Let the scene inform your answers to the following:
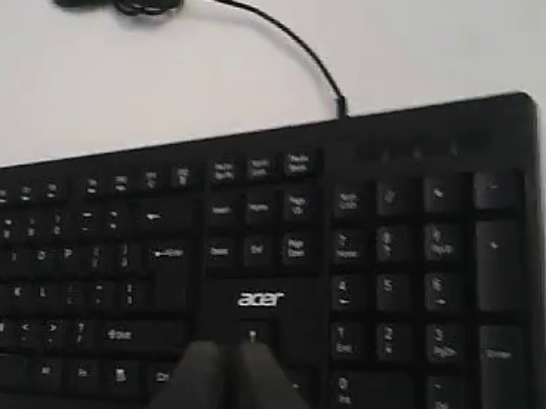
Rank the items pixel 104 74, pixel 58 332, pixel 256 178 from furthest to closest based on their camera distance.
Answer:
pixel 104 74, pixel 58 332, pixel 256 178

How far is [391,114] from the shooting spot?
31.5 cm

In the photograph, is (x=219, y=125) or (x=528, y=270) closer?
(x=528, y=270)

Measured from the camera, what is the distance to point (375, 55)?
1.167 ft

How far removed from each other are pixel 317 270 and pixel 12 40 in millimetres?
294

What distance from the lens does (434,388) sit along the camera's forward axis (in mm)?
273

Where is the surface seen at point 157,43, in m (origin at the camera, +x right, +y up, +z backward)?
(-0.067, 0.093, -0.424)

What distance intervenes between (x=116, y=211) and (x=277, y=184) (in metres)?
0.091

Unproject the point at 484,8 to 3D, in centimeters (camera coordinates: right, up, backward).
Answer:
(9.4, 8.7, -33.9)

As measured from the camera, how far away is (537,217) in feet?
0.921

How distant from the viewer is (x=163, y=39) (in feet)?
1.387

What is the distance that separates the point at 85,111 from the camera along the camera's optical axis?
1.419 ft

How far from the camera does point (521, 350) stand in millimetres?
264

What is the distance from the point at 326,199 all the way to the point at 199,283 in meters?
0.072

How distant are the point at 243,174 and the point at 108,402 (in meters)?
0.125

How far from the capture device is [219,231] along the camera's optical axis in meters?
0.335

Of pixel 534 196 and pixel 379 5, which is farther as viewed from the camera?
pixel 379 5

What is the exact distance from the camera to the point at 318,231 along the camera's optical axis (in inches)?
12.29

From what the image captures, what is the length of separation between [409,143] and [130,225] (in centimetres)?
14.2

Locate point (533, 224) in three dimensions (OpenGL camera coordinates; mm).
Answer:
(95, -8, -277)

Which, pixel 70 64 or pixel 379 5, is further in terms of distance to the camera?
pixel 70 64

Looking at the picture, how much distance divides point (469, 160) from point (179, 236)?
0.448 feet

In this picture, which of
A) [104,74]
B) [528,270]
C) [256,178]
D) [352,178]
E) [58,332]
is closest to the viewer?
[528,270]
